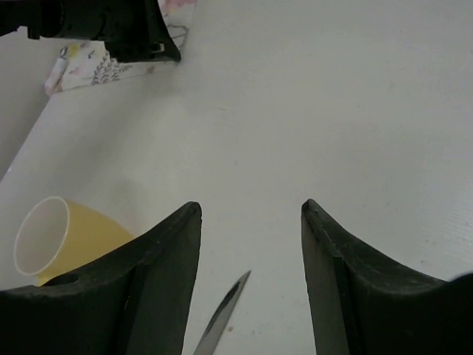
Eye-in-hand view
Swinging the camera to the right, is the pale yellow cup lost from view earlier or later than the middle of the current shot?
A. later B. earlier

B

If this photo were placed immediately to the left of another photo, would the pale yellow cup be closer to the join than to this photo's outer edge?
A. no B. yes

A

